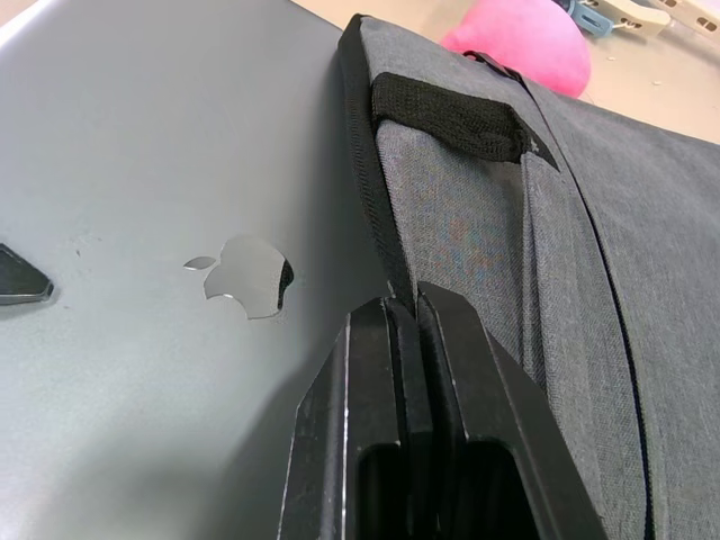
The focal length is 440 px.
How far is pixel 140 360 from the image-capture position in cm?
9.2

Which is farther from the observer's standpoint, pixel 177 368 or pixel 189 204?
pixel 189 204

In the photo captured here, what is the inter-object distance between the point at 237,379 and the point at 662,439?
0.326 ft

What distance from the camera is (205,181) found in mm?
120

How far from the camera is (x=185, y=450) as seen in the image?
86 millimetres

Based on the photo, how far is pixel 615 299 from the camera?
0.122 meters

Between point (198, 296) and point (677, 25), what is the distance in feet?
1.690

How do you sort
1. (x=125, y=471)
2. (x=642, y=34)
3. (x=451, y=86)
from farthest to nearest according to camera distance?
(x=642, y=34) > (x=451, y=86) > (x=125, y=471)

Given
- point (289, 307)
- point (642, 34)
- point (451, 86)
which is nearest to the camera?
point (289, 307)

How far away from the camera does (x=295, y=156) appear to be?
139mm

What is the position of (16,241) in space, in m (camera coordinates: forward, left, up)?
(0.096, 0.076, 0.006)

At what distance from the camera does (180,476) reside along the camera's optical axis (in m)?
0.083

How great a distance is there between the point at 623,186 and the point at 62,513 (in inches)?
7.92

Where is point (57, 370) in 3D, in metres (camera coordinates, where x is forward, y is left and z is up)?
(0.086, 0.060, -0.021)

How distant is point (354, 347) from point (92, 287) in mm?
65

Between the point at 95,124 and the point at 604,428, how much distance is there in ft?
0.482

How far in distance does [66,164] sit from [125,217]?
2.1 centimetres

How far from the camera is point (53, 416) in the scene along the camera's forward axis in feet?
0.270

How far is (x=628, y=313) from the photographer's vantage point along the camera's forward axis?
0.122 m

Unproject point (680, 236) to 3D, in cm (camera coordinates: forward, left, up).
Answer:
(16.8, -12.4, 1.1)

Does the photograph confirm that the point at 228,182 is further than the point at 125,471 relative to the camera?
Yes

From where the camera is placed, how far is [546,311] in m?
0.101

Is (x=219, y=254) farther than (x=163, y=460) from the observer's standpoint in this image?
Yes
